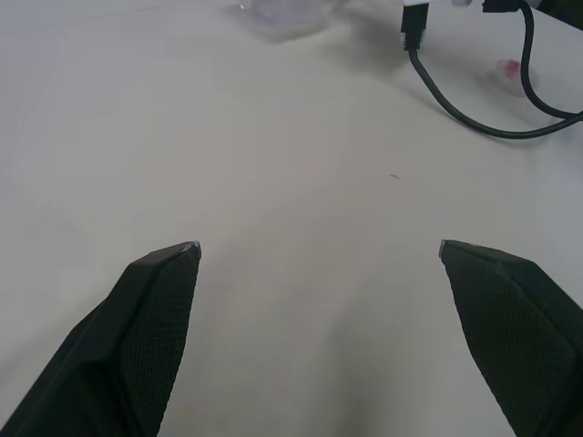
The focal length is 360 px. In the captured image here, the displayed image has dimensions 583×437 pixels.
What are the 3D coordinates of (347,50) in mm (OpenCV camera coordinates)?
(45, -140, 291)

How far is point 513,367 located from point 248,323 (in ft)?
0.265

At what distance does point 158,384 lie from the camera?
0.231ft

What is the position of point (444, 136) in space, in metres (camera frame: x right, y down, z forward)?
(0.102, -0.058, 0.241)

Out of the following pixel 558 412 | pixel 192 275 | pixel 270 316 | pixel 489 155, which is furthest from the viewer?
pixel 489 155

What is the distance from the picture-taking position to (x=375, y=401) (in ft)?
0.405

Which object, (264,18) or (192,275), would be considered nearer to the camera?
(192,275)

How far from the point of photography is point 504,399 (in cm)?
7.2

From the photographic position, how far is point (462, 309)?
0.294 feet

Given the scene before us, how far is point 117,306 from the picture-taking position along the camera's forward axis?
0.065 m

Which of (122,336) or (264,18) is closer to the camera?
(122,336)

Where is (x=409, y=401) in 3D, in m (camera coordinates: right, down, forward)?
(0.040, 0.062, 0.122)

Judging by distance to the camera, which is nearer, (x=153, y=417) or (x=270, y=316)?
(x=153, y=417)

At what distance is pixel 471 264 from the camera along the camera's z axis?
0.286ft

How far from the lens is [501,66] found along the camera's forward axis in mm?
307

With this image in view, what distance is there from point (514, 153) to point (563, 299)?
21.8 cm

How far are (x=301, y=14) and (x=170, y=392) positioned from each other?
11.68 inches

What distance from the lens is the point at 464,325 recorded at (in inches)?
3.50

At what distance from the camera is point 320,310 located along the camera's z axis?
0.140 metres

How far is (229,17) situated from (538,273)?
28.8 centimetres

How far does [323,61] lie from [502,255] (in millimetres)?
232

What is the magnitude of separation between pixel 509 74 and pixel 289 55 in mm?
191

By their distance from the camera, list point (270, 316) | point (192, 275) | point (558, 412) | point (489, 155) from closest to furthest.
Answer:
point (558, 412), point (192, 275), point (270, 316), point (489, 155)
